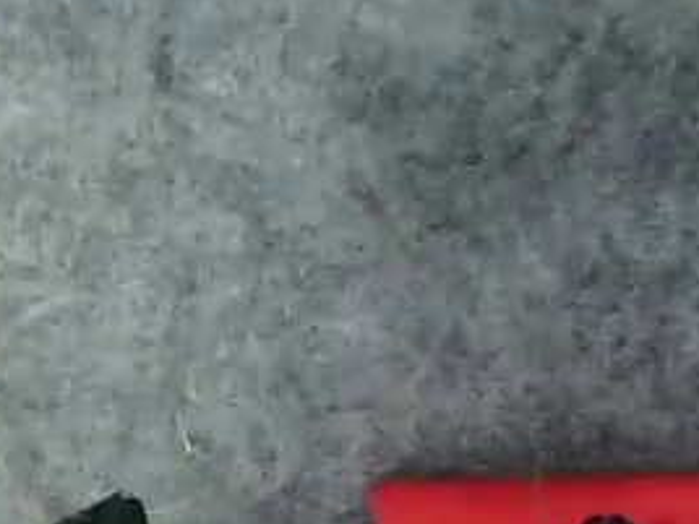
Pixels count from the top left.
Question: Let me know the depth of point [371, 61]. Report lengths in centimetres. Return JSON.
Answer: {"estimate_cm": 15.9}

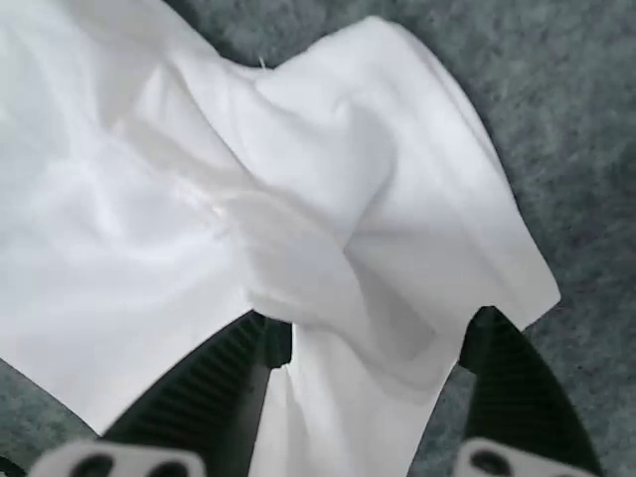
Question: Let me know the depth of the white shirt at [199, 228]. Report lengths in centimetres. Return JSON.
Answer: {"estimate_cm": 14.2}

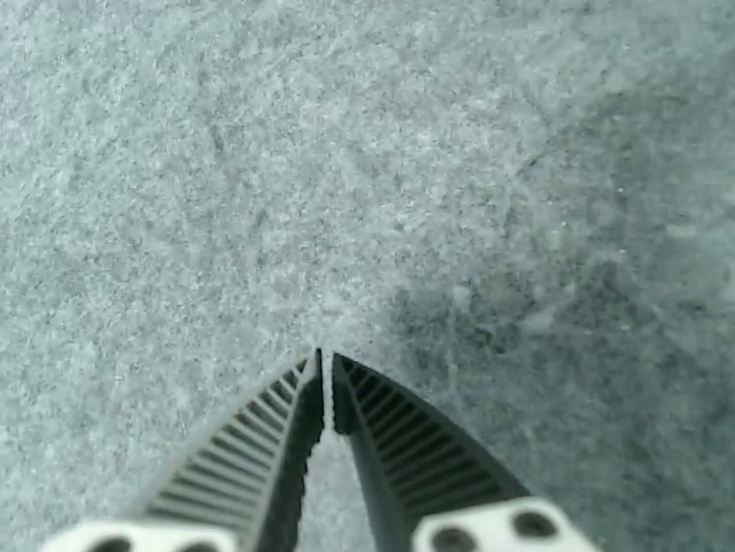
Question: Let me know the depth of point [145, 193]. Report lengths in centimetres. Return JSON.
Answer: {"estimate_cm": 18.8}

